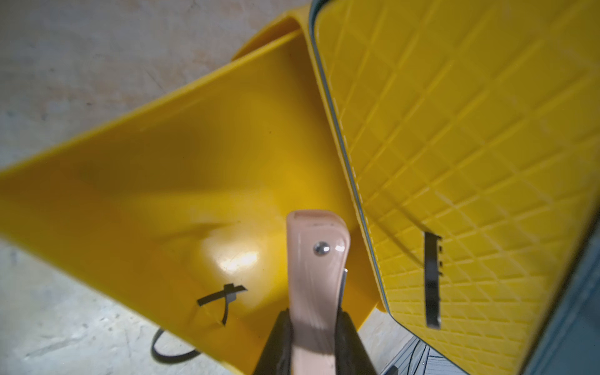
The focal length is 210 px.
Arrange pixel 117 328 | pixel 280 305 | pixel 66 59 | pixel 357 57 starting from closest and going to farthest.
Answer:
pixel 357 57 < pixel 66 59 < pixel 117 328 < pixel 280 305

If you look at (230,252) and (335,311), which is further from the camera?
(230,252)

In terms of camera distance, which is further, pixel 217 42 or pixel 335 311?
pixel 217 42

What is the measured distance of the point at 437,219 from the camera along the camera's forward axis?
79 mm

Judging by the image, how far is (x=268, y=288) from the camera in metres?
0.180

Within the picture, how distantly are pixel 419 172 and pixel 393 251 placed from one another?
0.169ft

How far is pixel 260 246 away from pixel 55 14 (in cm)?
14.7

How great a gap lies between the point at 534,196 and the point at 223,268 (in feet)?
0.525

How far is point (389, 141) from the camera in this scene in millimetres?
73

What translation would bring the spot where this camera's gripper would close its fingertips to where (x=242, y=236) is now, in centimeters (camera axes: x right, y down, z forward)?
(-4.6, -2.3, 5.8)

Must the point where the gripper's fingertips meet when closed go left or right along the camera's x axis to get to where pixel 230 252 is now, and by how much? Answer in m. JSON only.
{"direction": "left", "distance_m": 0.054}

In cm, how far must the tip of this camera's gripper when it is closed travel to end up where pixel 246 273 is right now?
8.2

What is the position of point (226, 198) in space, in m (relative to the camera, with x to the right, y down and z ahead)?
(-0.053, 0.002, 0.139)

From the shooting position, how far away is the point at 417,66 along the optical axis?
0.181ft

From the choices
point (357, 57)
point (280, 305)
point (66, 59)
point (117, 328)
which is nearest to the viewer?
point (357, 57)

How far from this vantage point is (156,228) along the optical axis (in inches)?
4.72

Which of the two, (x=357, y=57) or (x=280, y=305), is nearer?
(x=357, y=57)

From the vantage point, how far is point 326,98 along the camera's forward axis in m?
0.081

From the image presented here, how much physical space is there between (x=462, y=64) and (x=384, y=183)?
0.045 metres

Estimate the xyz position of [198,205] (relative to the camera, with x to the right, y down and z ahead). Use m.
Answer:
(-0.066, 0.005, 0.130)

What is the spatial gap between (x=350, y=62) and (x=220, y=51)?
0.305 ft

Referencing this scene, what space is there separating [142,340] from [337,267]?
0.444 feet

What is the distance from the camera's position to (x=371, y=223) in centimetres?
10.9

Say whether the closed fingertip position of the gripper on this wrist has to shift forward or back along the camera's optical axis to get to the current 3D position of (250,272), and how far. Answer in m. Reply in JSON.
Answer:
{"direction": "forward", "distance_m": 0.069}

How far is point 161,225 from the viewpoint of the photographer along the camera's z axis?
0.121 m

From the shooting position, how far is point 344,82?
7.2cm

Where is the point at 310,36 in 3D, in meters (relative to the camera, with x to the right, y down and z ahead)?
(0.002, -0.050, 0.071)
